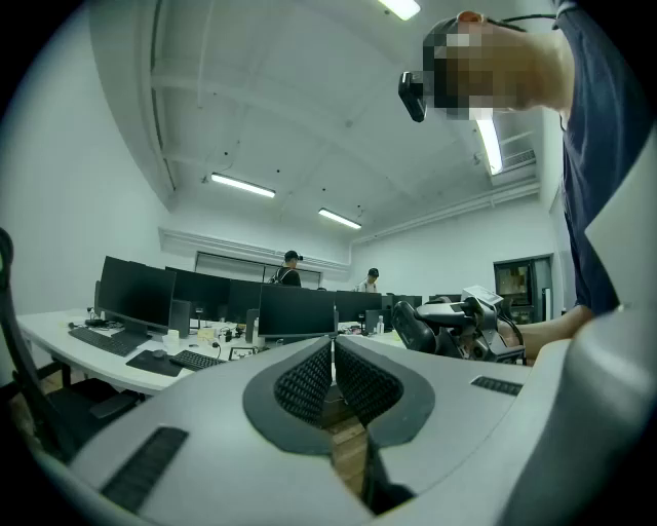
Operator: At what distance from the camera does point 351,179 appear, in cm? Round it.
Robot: It's 306 centimetres away.
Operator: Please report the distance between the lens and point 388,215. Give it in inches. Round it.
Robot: I'd say 166 inches.
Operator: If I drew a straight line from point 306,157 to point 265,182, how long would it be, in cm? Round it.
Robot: Best guess: 118 centimetres.
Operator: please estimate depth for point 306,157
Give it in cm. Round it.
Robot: It's 255 centimetres away.
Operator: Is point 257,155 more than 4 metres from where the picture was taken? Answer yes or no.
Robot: no
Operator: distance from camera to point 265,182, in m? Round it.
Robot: Depth: 3.13 metres.
